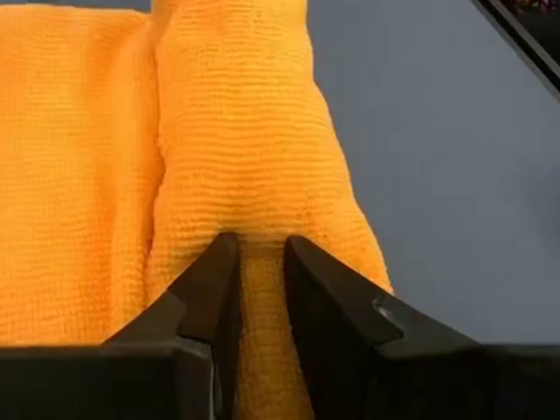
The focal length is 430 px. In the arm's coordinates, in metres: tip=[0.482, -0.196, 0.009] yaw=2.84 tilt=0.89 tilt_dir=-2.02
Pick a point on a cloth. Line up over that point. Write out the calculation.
Cloth: pixel (38, 143)
Where the gripper would land: (261, 258)
Error right in the picture ~ -0.064 m
Error up in the picture ~ 0.038 m
Picture right, in the arm's axes = (cos(yaw), sin(yaw)) = (cos(2.84), sin(2.84)) = (-0.955, 0.297)
Picture up, in the arm's axes = (-sin(yaw), cos(yaw)) = (-0.297, -0.955)
Move = error right * picture right + error up * picture up = -0.064 * (-0.955, 0.297) + 0.038 * (-0.297, -0.955) = (0.050, -0.055) m
New position = tip + move = (0.482, -0.196) + (0.050, -0.055) = (0.532, -0.251) m
Length of the move = sqrt(0.050**2 + (-0.055)**2) = 0.074 m
Lined up before moving (within 0.02 m)? 0.074 >= 0.02, so no
